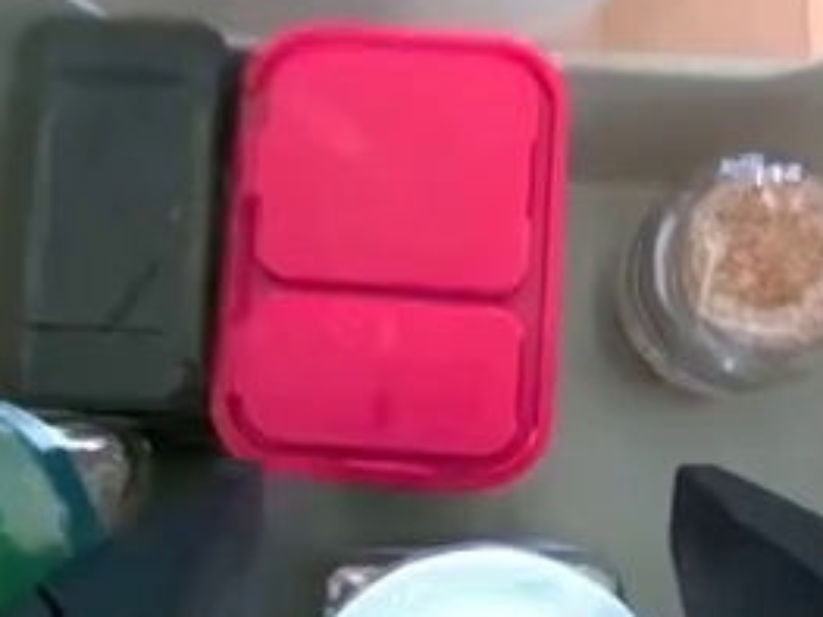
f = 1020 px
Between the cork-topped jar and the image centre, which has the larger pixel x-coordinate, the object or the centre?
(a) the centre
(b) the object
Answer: b
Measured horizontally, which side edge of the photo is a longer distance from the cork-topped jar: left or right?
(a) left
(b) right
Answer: a
